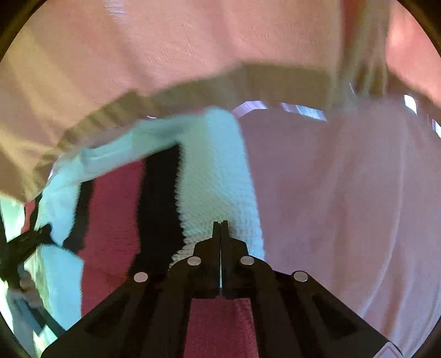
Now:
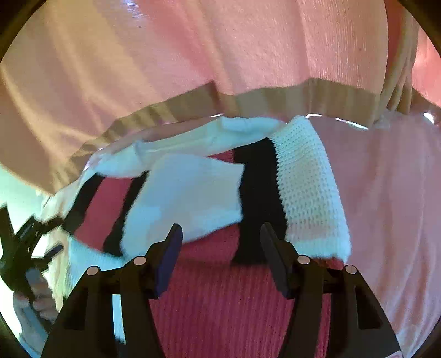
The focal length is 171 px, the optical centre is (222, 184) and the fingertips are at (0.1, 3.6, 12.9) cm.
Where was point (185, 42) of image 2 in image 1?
[105, 50]
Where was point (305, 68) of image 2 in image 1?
[231, 50]
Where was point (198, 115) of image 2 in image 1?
[133, 119]
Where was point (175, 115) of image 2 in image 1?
[113, 121]
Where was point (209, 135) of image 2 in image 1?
[133, 140]
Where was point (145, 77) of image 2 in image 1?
[79, 89]
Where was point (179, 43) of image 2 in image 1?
[99, 51]
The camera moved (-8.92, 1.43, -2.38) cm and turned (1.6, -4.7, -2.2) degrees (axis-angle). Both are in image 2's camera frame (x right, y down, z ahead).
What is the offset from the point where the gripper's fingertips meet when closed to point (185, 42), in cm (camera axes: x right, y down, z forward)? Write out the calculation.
Match in image 1: (105, 50)
Lens distortion: too large to triangulate
Depth by eye: about 18.0 cm
Right of the camera: about -5.4 cm
Down from the camera: about -20.6 cm
Offset = (right, down, depth) - fingertips = (-5.4, -20.6, 18.0) - (0.1, 3.6, 12.9) = (-5.5, -24.2, 5.1) cm
Would the fingertips close on that exact spot? no
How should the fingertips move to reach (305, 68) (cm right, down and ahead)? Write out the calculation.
Match in image 1: (231, 50)
Lens distortion: too large to triangulate
Depth by eye: about 17.1 cm
Right of the camera: about 11.2 cm
Down from the camera: about -15.7 cm
Offset = (right, down, depth) - fingertips = (11.2, -15.7, 17.1) - (0.1, 3.6, 12.9) = (11.1, -19.3, 4.2) cm
Would the fingertips close on that exact spot? no
